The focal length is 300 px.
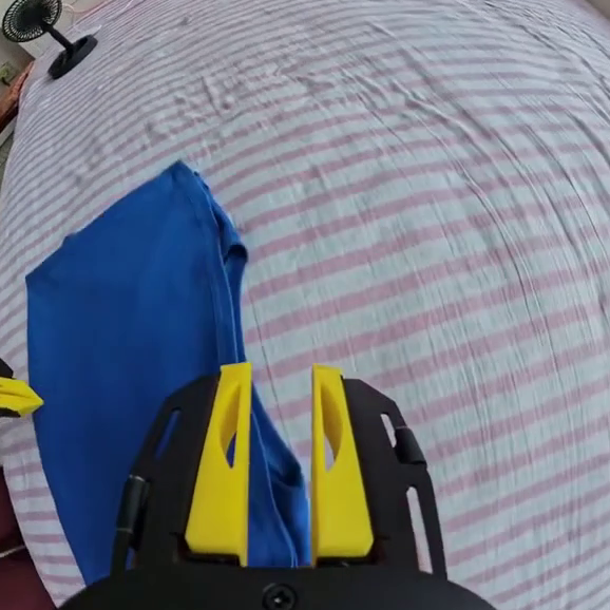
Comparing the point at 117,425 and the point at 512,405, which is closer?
the point at 512,405

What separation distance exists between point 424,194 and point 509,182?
11.0cm

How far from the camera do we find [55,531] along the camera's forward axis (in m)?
0.26

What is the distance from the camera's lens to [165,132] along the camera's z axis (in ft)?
1.32

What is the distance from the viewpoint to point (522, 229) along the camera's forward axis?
0.893 ft

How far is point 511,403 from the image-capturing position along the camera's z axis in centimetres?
23.3

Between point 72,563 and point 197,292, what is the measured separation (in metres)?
0.47

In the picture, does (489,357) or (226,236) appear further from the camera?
(226,236)

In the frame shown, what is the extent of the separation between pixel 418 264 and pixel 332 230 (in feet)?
0.30

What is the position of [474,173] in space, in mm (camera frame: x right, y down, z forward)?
(190, -156, 299)

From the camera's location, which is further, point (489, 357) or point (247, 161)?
point (247, 161)

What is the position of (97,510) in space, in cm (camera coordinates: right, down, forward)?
(-26.4, 24.5, 25.3)

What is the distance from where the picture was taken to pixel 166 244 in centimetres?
32.1

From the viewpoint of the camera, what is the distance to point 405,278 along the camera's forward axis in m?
0.28

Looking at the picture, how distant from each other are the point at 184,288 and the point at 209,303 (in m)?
0.04

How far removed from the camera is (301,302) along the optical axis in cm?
28.7

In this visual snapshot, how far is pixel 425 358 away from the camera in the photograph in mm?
257

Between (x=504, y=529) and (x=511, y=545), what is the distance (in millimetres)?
24

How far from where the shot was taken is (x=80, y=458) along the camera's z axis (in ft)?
0.89

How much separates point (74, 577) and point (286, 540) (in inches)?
15.79

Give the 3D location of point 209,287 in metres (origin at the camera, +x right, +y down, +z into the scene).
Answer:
(-0.096, -0.020, 0.294)
